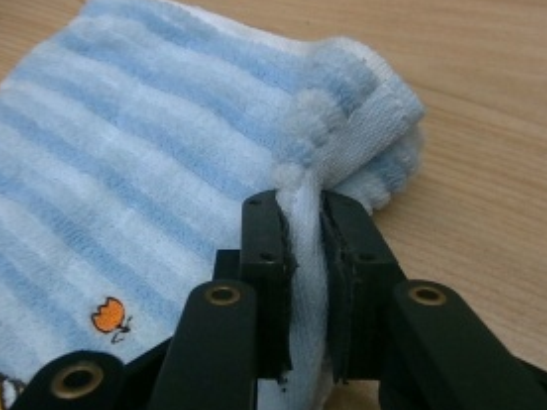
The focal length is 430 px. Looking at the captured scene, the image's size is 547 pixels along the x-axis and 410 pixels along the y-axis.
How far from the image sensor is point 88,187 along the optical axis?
0.123m

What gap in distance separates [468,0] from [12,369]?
18.8 centimetres

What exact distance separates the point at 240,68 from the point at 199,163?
1.38 inches

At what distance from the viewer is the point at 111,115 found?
135 millimetres

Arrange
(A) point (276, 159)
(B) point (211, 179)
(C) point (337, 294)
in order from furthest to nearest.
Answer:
(B) point (211, 179), (A) point (276, 159), (C) point (337, 294)

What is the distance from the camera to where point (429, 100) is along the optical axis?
0.462ft

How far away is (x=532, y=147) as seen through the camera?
0.418ft

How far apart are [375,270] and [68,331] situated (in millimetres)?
79

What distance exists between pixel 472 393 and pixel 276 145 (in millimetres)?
70

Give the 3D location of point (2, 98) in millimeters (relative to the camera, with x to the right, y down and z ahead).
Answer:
(-92, -37, 142)

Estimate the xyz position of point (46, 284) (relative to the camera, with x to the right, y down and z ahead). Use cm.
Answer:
(-6.0, 2.1, 11.2)

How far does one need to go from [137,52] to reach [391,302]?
0.396 ft

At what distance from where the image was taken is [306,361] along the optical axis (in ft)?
0.266

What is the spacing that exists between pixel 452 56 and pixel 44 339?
15.2 centimetres

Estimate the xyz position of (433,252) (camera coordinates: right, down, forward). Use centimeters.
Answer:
(4.3, 1.3, 11.6)

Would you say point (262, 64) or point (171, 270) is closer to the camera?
point (171, 270)

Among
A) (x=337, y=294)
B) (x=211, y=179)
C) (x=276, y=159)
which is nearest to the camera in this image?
(x=337, y=294)

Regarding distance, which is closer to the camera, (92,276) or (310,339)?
(310,339)

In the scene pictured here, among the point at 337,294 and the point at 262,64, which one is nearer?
the point at 337,294

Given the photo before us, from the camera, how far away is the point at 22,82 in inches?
5.76

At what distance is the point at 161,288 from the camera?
0.356 ft

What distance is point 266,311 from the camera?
7.6 cm

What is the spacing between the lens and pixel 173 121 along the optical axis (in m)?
0.131
